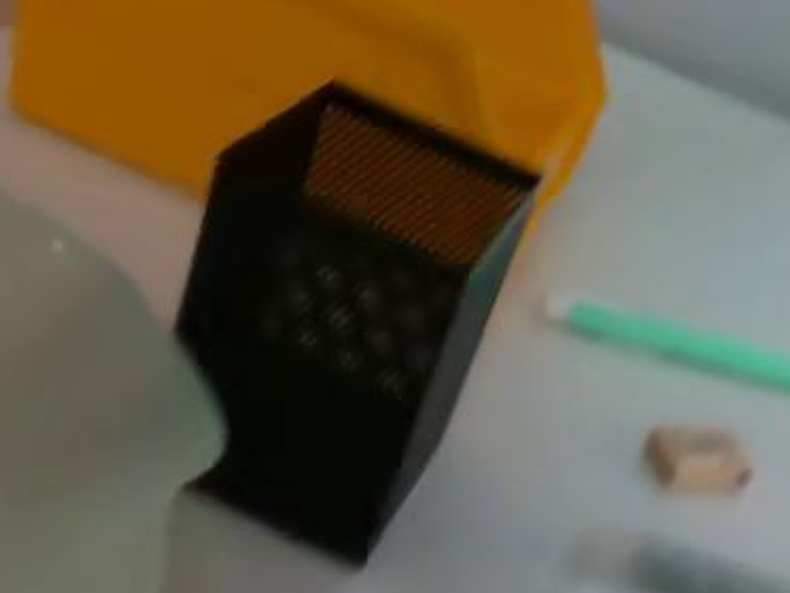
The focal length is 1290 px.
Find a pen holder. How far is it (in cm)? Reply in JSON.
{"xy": [362, 234], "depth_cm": 32.5}
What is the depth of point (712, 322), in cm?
55.2
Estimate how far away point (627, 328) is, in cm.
51.0
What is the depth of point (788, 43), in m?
0.84
